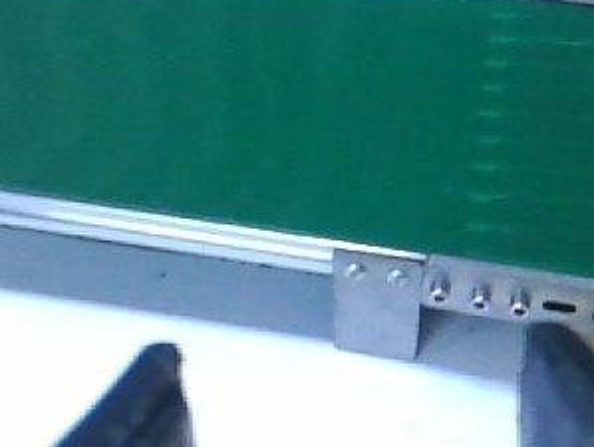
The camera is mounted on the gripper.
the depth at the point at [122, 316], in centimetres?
I'd estimate 41.8 cm.
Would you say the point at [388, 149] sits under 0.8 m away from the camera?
Yes.
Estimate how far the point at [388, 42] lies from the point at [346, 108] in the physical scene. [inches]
I get 1.7 in.
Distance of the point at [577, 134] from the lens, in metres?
Around 0.375 m.
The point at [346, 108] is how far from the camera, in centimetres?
38.8 cm.
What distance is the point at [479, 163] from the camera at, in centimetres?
About 36.8 cm from the camera.
